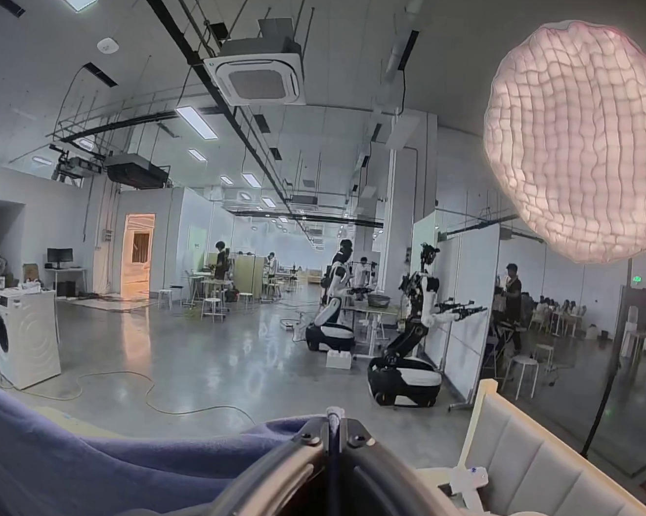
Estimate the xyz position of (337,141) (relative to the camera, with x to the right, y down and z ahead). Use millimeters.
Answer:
(350, -3120, 7034)

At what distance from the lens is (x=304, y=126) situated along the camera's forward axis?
21.742 ft

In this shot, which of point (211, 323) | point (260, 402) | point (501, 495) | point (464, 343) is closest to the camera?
point (501, 495)

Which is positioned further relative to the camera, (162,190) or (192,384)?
(162,190)

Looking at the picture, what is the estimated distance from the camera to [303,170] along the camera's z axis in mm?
7921

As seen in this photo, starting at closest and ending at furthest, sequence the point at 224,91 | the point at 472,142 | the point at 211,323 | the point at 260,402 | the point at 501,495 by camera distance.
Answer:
the point at 501,495 → the point at 260,402 → the point at 224,91 → the point at 211,323 → the point at 472,142

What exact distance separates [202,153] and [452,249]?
650.1 cm

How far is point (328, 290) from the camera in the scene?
396.4cm

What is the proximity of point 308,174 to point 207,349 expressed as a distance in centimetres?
593.8

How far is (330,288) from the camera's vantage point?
3.903 m

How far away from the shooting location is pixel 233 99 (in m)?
3.124

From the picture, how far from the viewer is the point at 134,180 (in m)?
5.955

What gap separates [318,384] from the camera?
2.681 meters

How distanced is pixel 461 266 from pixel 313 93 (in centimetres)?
480.5

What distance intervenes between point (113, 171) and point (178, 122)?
197.5 cm

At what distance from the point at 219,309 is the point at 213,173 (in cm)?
381.9

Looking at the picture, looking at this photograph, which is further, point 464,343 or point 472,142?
point 472,142

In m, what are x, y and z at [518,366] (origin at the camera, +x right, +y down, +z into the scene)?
(2.371, 1.235, 2.619)

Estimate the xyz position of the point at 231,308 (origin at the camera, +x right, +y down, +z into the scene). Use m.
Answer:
(-2.158, 1.131, 6.209)

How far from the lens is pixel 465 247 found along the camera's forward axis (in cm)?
291.3

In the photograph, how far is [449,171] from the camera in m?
6.413

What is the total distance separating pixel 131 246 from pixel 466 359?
7.853m

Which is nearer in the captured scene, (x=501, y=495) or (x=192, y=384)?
(x=501, y=495)
